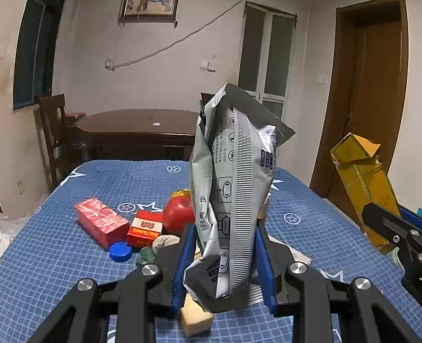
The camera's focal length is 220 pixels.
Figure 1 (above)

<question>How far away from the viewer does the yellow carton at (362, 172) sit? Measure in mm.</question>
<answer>130 mm, roughly.</answer>
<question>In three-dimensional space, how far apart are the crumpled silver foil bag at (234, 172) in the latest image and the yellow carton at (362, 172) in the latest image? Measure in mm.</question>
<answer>Best guess: 98 mm.</answer>
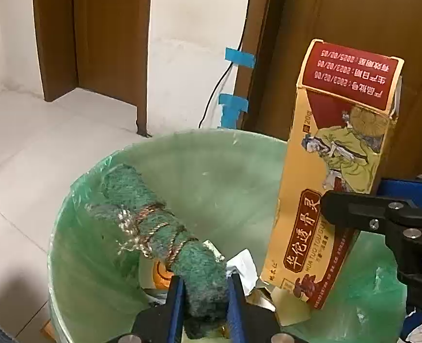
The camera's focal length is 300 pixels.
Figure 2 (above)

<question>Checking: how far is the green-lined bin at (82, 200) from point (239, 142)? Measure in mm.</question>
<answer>Somewhere around 169 mm.</answer>
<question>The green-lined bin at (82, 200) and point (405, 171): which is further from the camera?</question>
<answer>It's point (405, 171).</answer>
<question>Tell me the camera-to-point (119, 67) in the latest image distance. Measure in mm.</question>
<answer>1730 mm, roughly.</answer>
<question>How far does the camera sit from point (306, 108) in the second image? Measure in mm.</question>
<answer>The depth is 163 mm.</answer>
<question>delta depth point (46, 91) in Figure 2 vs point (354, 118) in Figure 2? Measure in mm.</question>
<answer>It's 1642 mm farther away.</answer>
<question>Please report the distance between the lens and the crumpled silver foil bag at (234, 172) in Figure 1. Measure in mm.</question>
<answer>Maybe 112 mm.</answer>
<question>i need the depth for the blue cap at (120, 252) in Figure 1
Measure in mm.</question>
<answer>It's roughly 317 mm from the lens.</answer>
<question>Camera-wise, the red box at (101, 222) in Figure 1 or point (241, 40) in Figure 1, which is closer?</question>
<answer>Going with the red box at (101, 222) in Figure 1.</answer>
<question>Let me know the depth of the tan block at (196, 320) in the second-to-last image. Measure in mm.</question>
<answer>The camera is 189 mm from the tan block at (196, 320) in the second-to-last image.</answer>
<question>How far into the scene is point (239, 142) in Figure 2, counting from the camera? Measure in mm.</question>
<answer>294 mm or so.</answer>
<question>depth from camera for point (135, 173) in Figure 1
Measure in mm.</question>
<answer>The depth is 642 mm.</answer>
